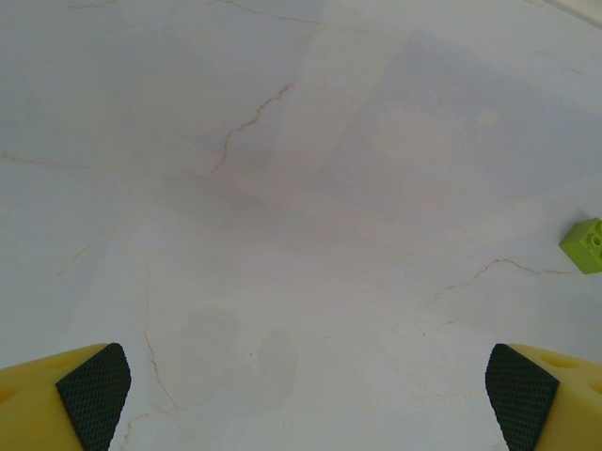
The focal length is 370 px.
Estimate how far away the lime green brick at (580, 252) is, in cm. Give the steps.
True span ~ 4.0 cm
Endpoints: (580, 222), (580, 271)
Span in pixels = 271 - 222 = 49 px
Depth = focal length * true span / span in pixels = 370 * 4.0 / 49 = 30.2 cm
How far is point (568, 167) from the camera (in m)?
0.323
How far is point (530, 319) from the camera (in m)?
0.275
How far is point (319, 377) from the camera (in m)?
0.230
